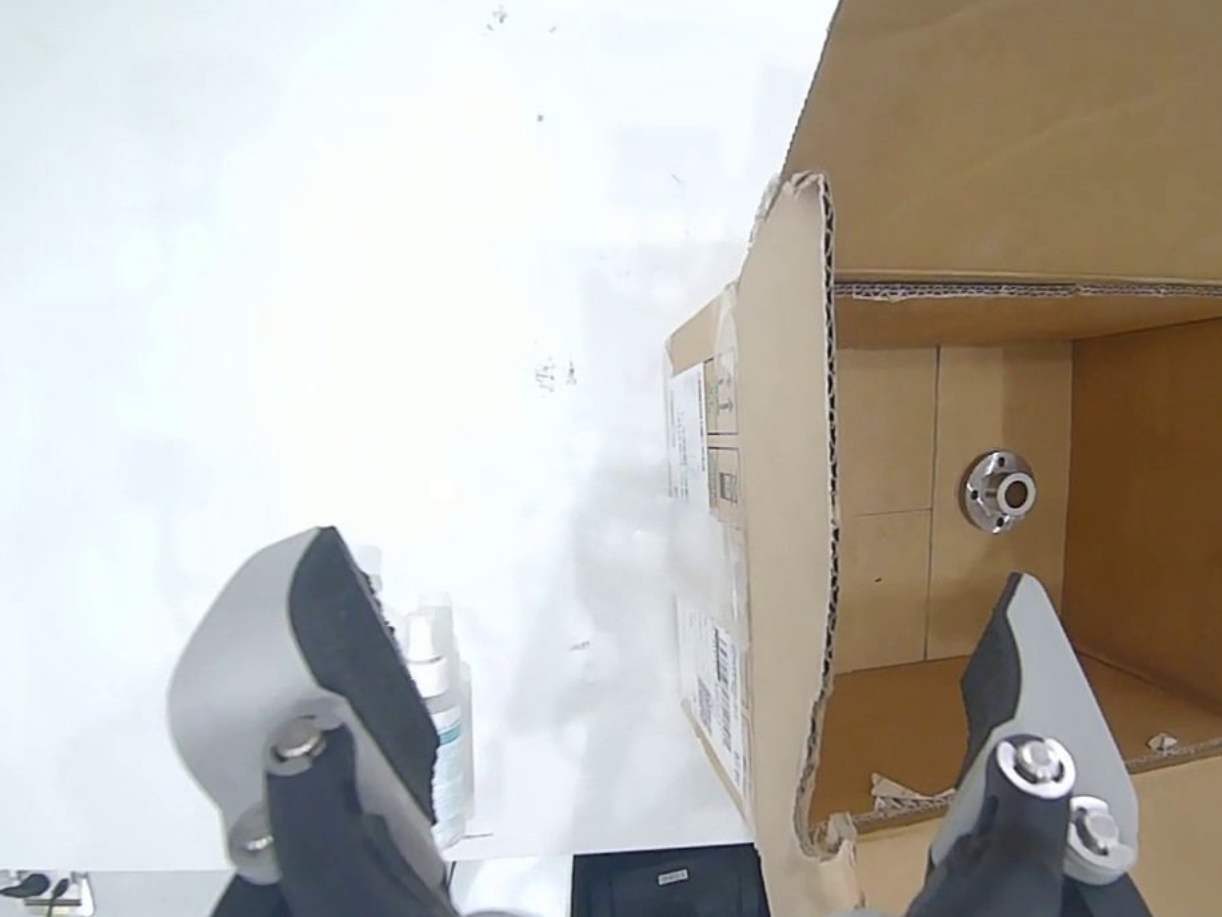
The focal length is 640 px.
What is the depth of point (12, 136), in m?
0.292
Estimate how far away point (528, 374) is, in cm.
37.2
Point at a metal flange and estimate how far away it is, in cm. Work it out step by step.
Position in the image: (998, 493)
Opposite edges: (966, 518), (1025, 466)
Apparent span = √((1025 − 966)² + (518 − 466)²) = 79 px
Real span ≈ 5.4 cm
Distance from the camera = focal length × real span / apparent span = 640 × 5.4 / 79 = 43.7 cm
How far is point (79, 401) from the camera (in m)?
0.322
